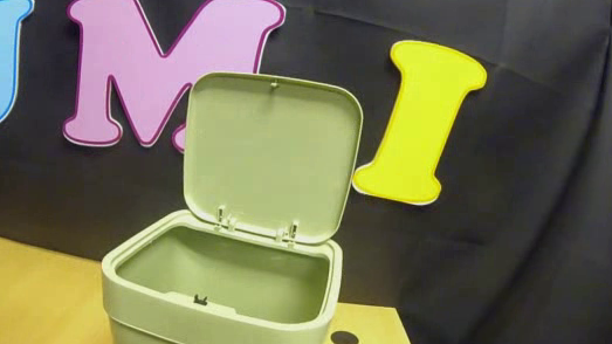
Depth to the lid seen at (x=270, y=125), please. In centimeters, please. No need to be exact.
Answer:
The depth is 39 cm.
the lid seen at (x=270, y=125) how wide
In centimeters, please. No need to be exact.
Answer:
The lid seen at (x=270, y=125): about 19 cm.
Say how far the lid seen at (x=270, y=125) is from the cream desktop bin seen at (x=224, y=281). In centimeters, please. No need to be exact.
Answer:
Approximately 24 cm.
